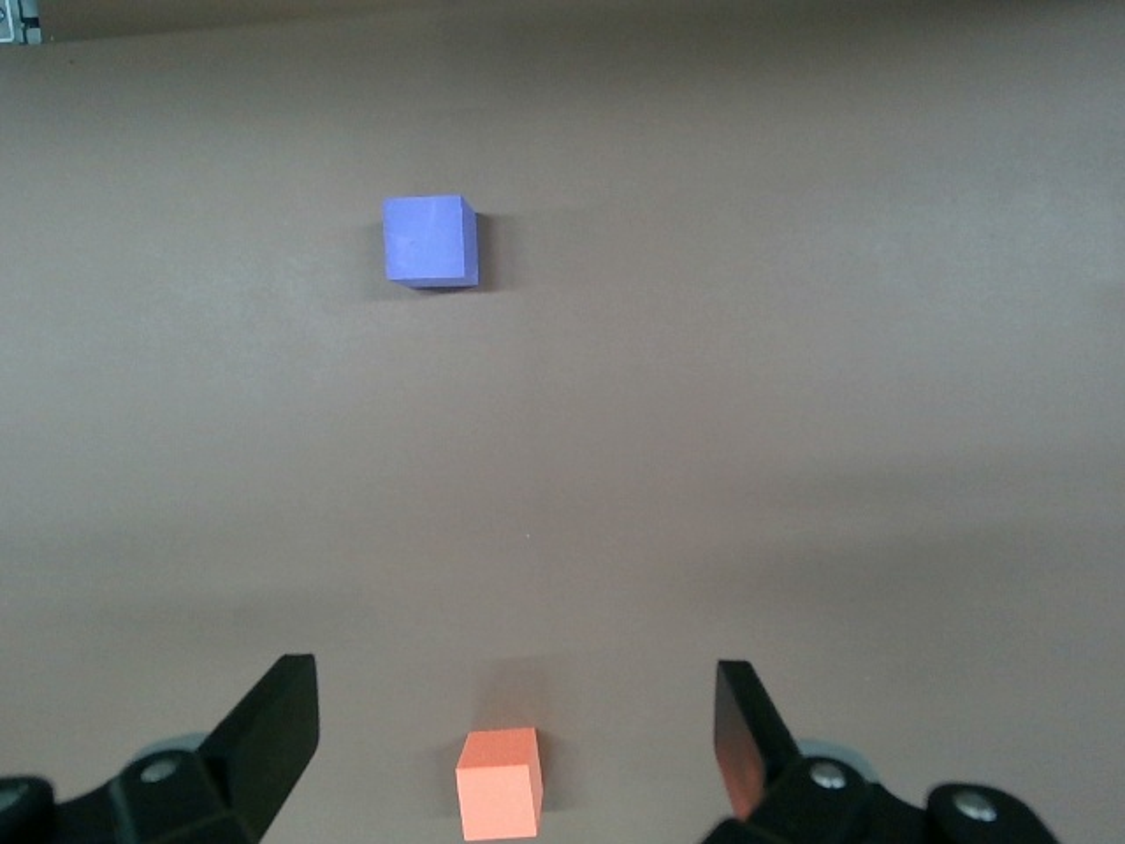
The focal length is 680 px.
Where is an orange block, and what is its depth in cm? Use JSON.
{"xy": [498, 765], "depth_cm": 55.6}
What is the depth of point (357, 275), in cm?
56.7
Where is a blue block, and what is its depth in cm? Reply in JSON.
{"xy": [428, 229], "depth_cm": 50.0}
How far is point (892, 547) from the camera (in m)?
0.575
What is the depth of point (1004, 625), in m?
0.578
